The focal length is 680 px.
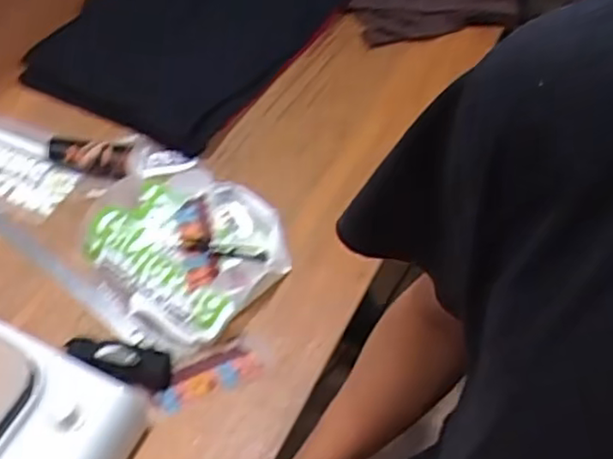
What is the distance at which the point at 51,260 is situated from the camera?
2.967 feet

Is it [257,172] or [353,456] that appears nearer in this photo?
[353,456]

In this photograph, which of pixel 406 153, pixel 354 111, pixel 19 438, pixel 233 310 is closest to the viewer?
pixel 406 153

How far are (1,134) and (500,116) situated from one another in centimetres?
94.2

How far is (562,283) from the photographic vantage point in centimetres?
27.4

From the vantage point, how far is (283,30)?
48.57 inches

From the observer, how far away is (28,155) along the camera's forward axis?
1.01 metres

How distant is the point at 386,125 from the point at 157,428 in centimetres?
57.9

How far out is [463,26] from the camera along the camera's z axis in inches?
47.71

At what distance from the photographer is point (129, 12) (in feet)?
3.73

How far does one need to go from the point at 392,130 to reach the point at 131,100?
0.56 meters

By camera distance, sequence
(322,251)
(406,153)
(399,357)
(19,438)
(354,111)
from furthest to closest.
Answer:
(354,111), (322,251), (19,438), (399,357), (406,153)

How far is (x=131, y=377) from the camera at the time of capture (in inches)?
31.30

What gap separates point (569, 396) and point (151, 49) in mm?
1082

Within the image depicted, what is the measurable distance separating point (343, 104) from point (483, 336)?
0.80 meters

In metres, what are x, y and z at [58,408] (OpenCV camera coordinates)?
(-0.260, 0.189, 0.705)

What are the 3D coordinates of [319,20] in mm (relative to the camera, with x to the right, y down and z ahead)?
(24, -387, 1257)

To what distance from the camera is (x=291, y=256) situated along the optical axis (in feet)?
2.98

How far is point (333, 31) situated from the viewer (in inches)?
47.19

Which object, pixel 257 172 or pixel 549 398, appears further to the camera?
pixel 257 172

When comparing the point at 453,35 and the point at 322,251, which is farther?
the point at 453,35

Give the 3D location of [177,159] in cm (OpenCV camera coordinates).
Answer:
(-19.5, -10.5, 101.7)

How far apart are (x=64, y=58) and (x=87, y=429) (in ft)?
2.41
